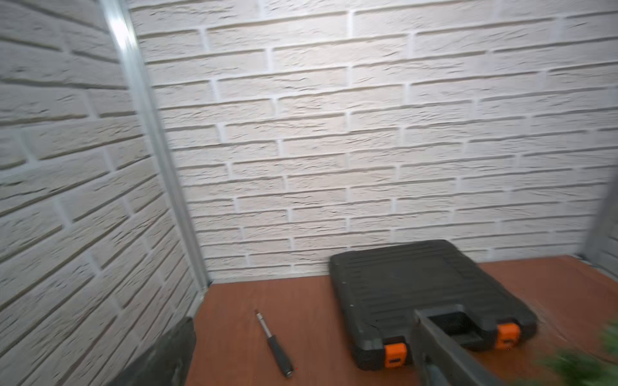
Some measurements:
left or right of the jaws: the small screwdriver From the hand's current position, the small screwdriver is to the left.
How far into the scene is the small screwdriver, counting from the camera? The small screwdriver is at a depth of 443 mm.
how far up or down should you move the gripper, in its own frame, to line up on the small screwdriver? Relative to where the jaws point in the wrist view, the small screwdriver is 384 mm down.
